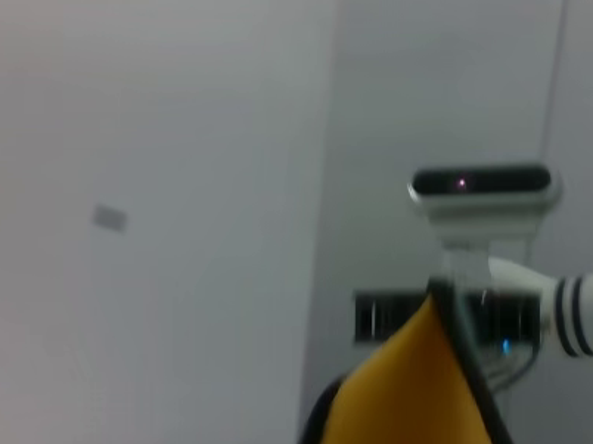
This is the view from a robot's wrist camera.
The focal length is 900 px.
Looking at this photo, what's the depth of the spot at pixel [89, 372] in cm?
87.7 cm.
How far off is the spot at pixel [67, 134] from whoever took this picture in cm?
84.6 cm.
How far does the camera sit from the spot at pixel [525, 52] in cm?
151.1 cm.
